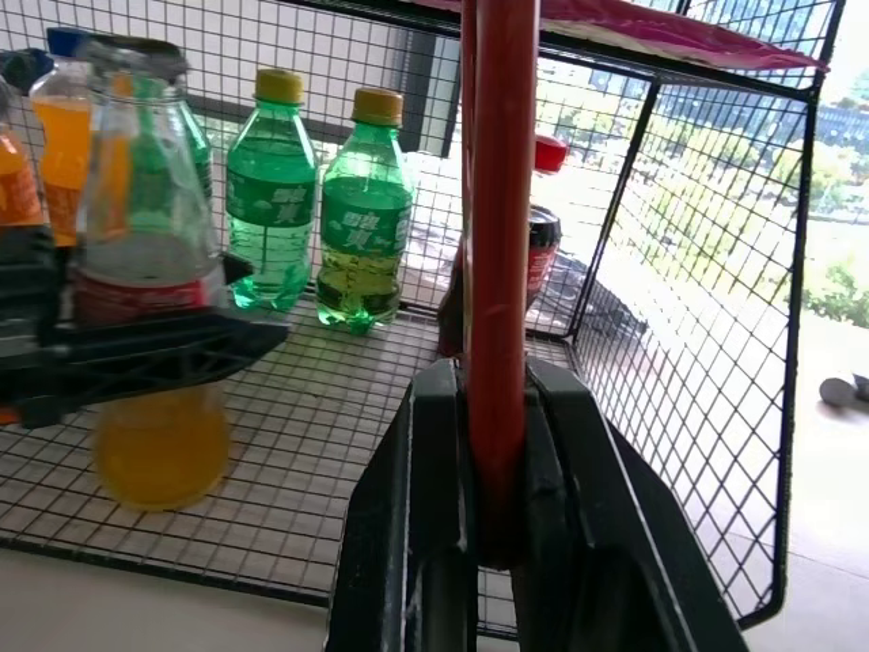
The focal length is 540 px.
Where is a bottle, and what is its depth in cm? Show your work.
Pixel: (269, 162)
Edges: (271, 69), (271, 306)
Size in the image = 306 − 69 = 237 px
Actual size ≈ 15.3 cm
Depth = focal length × actual size ÷ size in the image = 540 × 15.3 ÷ 237 = 34.9 cm
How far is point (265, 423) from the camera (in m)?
0.292
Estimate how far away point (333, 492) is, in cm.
25.6
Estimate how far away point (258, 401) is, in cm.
30.6
